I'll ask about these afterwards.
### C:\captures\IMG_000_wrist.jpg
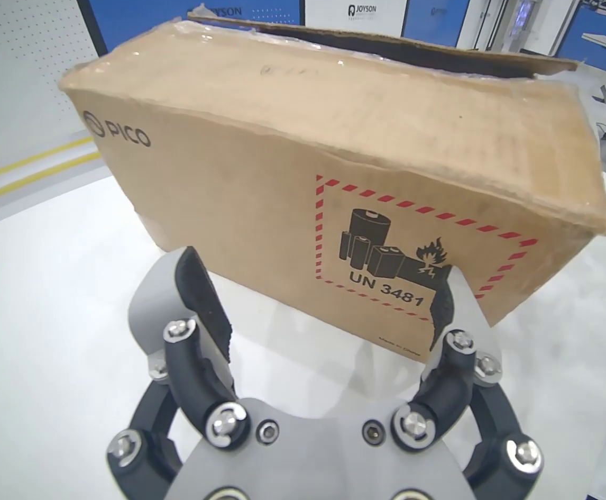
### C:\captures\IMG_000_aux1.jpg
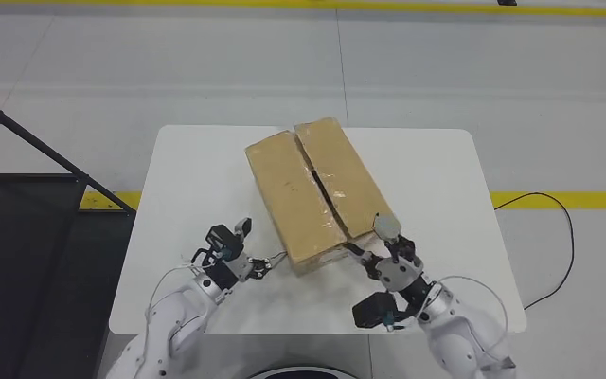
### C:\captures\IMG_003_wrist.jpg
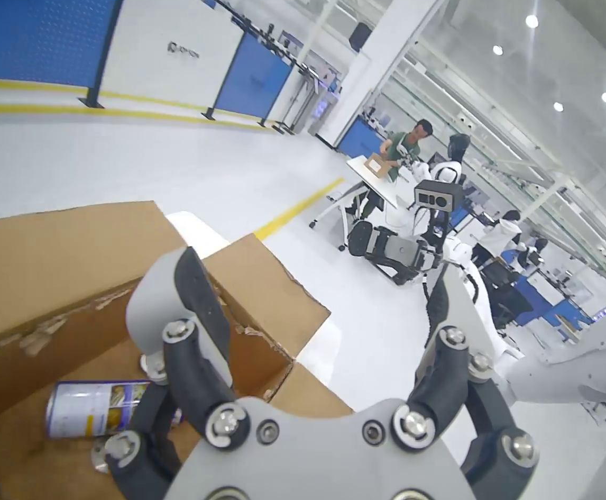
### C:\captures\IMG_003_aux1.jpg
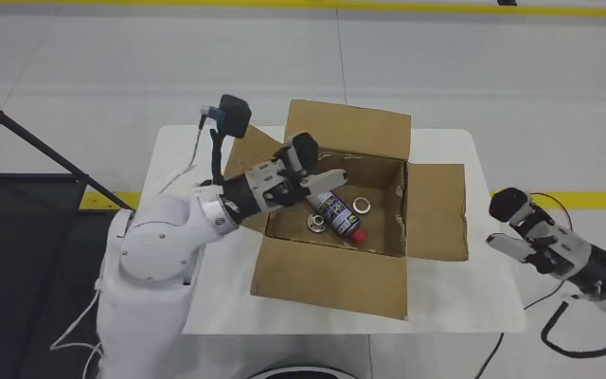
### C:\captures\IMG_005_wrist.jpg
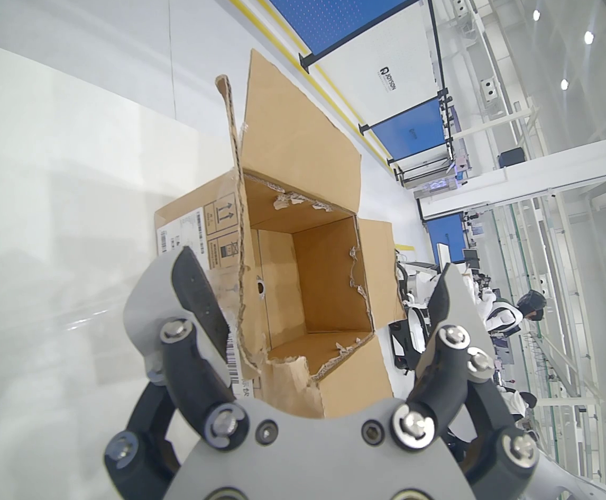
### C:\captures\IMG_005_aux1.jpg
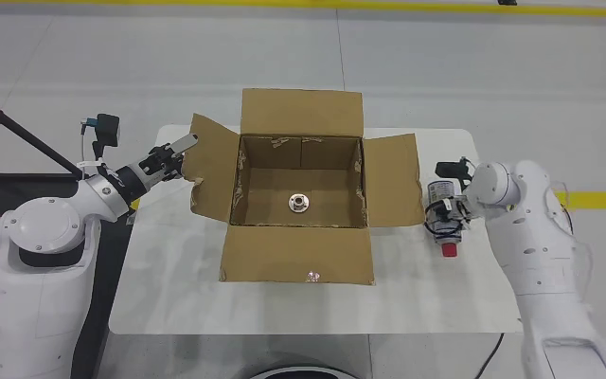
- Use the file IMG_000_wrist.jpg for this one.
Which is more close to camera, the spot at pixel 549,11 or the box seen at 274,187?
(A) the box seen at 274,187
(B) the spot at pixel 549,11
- (A) the box seen at 274,187
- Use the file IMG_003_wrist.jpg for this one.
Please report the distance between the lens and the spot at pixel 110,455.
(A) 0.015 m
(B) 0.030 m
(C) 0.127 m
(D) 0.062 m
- (D) 0.062 m
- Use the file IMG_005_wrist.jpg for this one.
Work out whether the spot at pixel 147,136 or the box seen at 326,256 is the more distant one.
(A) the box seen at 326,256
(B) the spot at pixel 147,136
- (A) the box seen at 326,256
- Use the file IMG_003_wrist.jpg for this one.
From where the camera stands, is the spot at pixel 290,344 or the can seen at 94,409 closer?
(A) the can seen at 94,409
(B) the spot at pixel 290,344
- (A) the can seen at 94,409
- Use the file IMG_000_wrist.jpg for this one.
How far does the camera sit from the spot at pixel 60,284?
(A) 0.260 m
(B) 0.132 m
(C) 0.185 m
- (A) 0.260 m
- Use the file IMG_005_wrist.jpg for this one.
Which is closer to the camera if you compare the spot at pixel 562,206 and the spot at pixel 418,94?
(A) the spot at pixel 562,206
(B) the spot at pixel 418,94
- (B) the spot at pixel 418,94
